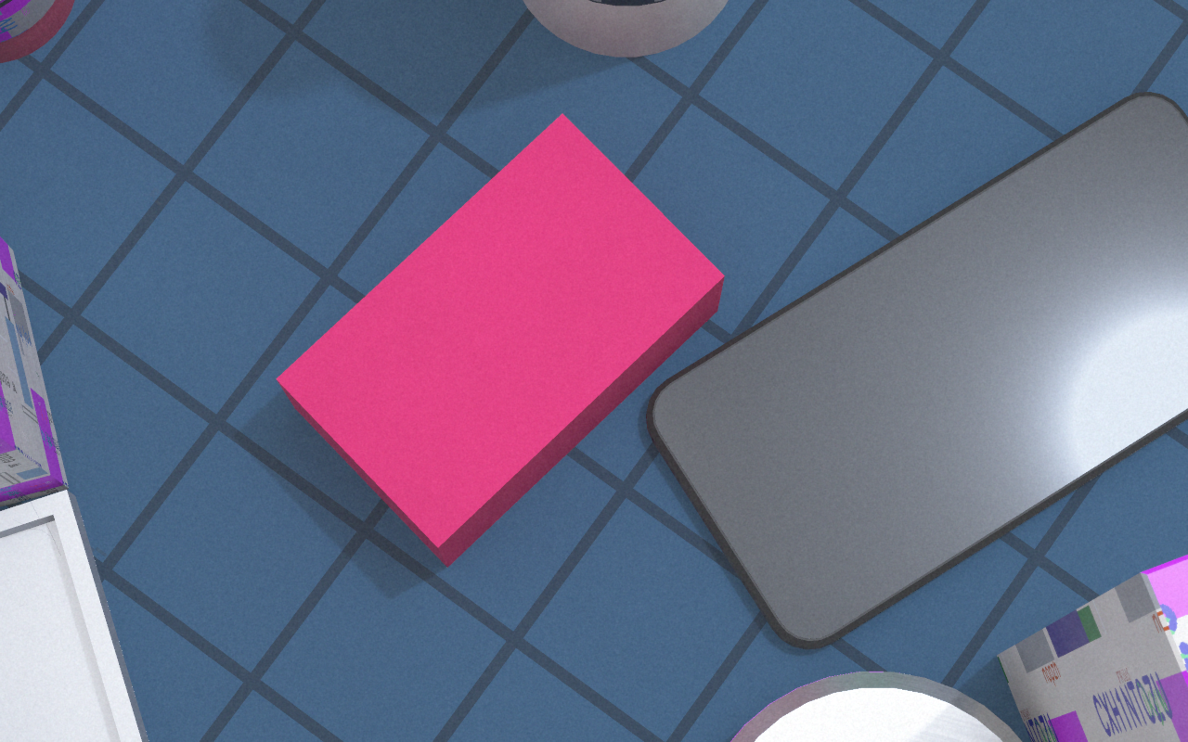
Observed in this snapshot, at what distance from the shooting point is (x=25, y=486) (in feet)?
2.08

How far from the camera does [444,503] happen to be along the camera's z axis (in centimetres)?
61.1

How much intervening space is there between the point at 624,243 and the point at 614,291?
12mm

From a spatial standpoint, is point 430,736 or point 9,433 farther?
point 430,736

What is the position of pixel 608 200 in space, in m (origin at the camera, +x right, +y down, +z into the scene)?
(0.003, -0.040, 0.624)

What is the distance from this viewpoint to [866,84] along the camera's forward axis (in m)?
0.67

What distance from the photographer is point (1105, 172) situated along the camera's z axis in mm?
657

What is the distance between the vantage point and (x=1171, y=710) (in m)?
0.49

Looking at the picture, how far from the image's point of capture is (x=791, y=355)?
64.9 centimetres

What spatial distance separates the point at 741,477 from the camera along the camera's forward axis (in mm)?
643

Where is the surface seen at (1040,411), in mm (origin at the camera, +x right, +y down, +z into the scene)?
(108, 10, 646)

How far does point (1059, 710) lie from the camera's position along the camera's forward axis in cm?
59.0

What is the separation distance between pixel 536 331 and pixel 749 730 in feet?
0.34

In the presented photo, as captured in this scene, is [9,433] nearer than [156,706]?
Yes

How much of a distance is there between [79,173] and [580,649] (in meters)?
0.17

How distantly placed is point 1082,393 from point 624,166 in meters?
0.13

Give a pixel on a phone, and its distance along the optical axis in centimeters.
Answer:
[946, 379], 64.7 centimeters

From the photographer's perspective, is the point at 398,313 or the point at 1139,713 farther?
the point at 398,313
